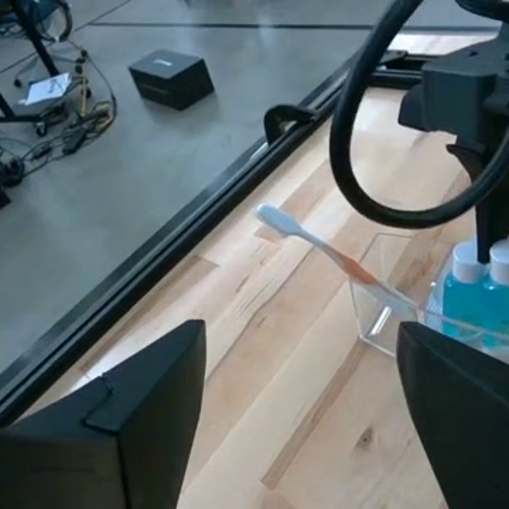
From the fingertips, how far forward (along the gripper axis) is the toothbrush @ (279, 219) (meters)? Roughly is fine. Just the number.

0.18

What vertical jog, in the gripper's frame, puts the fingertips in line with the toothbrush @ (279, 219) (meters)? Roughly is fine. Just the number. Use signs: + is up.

-0.02

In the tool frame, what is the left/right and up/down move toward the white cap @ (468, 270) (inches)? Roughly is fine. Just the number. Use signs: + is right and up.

(+5, -2)

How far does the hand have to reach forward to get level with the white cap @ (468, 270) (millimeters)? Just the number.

185

